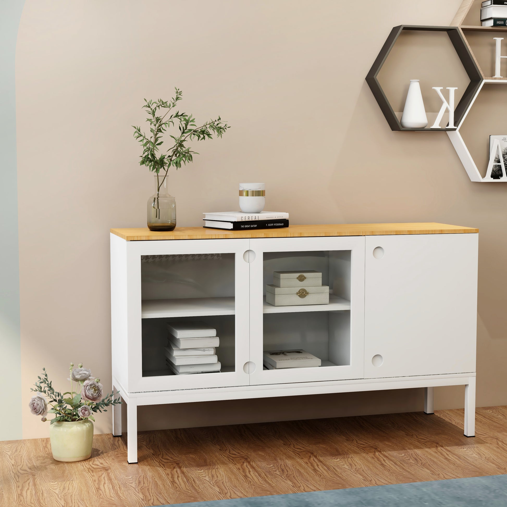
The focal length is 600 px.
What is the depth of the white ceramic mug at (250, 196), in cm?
257.0
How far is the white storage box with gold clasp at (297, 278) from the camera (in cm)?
245.5
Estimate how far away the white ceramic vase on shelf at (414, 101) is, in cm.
287.3
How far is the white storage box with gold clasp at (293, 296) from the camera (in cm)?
248.6
